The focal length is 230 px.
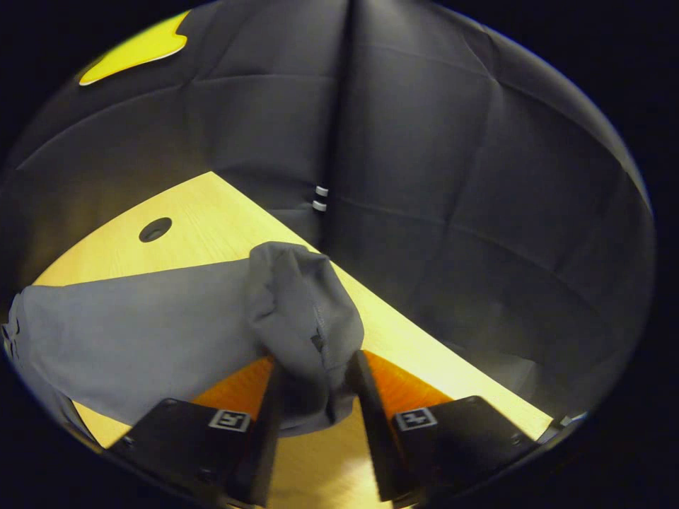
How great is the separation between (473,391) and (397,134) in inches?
16.19

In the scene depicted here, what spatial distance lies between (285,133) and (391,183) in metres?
0.229

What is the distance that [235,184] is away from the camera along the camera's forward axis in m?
0.404

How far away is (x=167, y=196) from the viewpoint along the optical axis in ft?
0.935

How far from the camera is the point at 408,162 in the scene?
362 millimetres

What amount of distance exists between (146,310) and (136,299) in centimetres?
2.3

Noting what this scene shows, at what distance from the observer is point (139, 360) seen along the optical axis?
10.3cm

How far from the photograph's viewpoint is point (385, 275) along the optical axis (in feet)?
1.734

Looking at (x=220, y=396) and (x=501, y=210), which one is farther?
(x=501, y=210)

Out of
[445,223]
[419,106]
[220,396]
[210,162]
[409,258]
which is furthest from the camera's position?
[409,258]

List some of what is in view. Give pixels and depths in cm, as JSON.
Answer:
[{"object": "sleeve", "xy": [148, 338], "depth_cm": 11.8}]

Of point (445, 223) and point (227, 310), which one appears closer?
point (227, 310)

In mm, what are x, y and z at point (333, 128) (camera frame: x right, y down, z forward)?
(-6, -279, 382)

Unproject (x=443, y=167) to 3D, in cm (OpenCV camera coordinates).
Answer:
(18.6, -17.3, 34.8)

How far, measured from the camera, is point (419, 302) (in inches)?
21.11

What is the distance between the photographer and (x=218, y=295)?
0.159 meters

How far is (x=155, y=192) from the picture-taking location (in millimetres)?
295

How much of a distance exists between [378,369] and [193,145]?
1.417 feet
